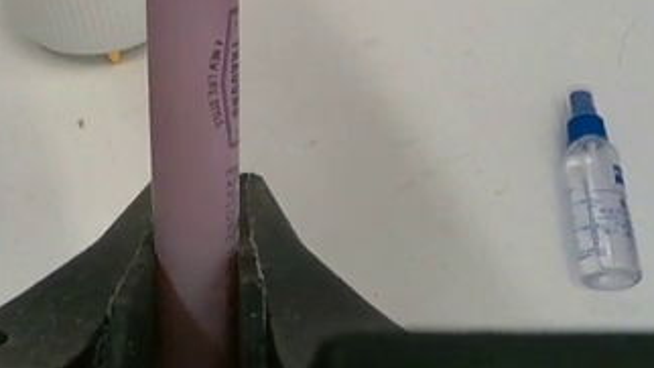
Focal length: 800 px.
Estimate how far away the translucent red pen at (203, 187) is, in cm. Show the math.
Physical span ≈ 1.1 cm
Edges: (153, 187), (238, 187)
Apparent span = 238 - 153 = 85 px
Depth = focal length · physical span / apparent span = 800 · 1.1 / 85 = 10.4 cm
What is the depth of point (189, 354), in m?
0.109
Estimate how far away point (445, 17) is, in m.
0.578
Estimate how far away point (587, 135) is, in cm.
48.6
